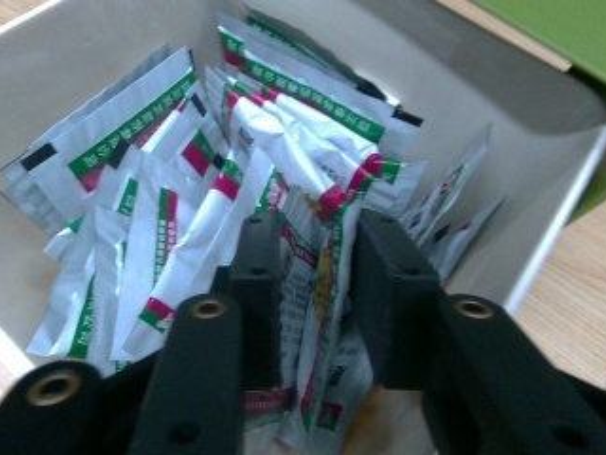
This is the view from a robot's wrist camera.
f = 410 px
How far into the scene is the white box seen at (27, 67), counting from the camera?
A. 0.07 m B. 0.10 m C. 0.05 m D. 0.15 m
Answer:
B
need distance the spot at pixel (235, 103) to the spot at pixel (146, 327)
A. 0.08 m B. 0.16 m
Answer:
A
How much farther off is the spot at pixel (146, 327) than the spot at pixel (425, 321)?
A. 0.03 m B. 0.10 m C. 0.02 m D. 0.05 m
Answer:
A
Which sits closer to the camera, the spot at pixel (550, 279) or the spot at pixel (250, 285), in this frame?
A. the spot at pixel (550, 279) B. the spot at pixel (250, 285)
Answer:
B
